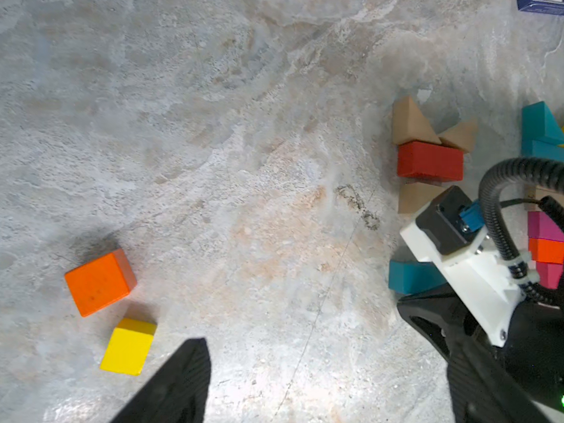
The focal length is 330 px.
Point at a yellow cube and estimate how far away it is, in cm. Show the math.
Pixel: (128, 347)
Edges: (109, 340), (147, 354)
Span in pixels = sqrt((147 - 109)^2 + (354 - 340)^2) = 40 px
Real span ≈ 2.6 cm
Depth = focal length * real span / span in pixels = 330 * 2.6 / 40 = 21.4 cm
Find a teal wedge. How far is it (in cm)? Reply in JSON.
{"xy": [541, 125], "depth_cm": 38.3}
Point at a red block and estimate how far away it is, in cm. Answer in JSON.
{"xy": [429, 161], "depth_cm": 31.6}
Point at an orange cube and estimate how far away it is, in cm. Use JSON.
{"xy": [100, 281], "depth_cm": 21.3}
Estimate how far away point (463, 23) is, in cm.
39.2
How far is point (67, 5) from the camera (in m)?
0.249
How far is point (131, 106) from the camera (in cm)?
25.7
